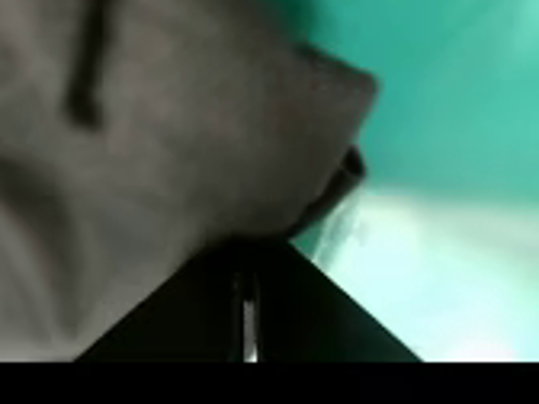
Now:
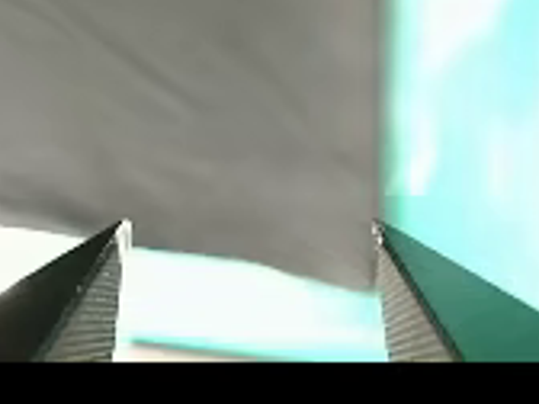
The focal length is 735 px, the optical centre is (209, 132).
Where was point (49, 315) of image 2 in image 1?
on the gripper
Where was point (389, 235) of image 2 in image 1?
on the gripper
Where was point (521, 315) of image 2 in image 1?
on the gripper
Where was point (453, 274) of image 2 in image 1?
on the gripper
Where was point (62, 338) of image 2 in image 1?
on the gripper
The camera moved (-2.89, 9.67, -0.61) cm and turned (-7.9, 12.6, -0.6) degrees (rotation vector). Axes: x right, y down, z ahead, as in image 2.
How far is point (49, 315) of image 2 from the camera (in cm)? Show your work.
Match in image 1: it moves with the camera, so can't triangulate
Depth ≈ 12.1 cm
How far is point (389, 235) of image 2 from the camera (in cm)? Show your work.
Match in image 1: it moves with the camera, so can't triangulate
Depth ≈ 15.5 cm
